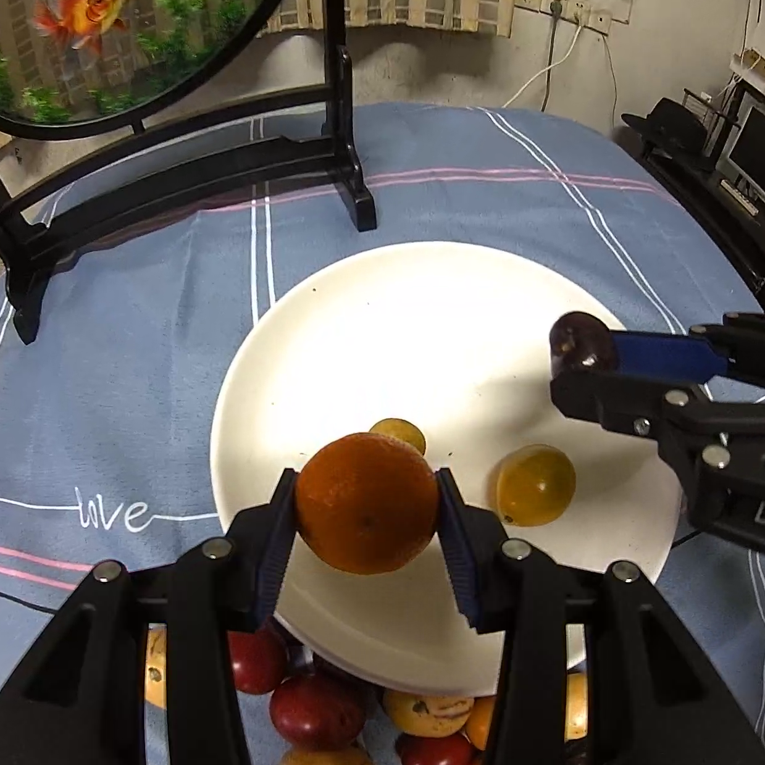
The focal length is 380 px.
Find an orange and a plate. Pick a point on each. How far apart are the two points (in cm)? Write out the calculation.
Orange: at (366, 491), depth ≈ 9.7 cm
Plate: at (431, 334), depth ≈ 22.9 cm
Offset in the image plane ≈ 7.0 cm
Depth offset = 22.9 - 9.7 = 13.2 cm
Distance = sqrt(offset in the image plane^2 + depth offset^2) = sqrt(7.0^2 + 13.2^2) = 14.9 cm
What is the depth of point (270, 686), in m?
0.12
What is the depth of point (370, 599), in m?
0.15
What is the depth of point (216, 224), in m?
0.30
